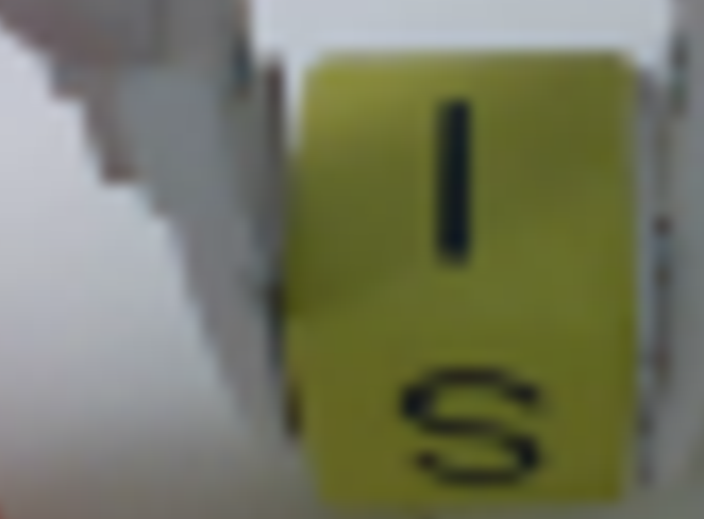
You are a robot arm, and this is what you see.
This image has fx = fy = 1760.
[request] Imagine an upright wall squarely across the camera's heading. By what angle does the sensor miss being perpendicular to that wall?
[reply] around 29°
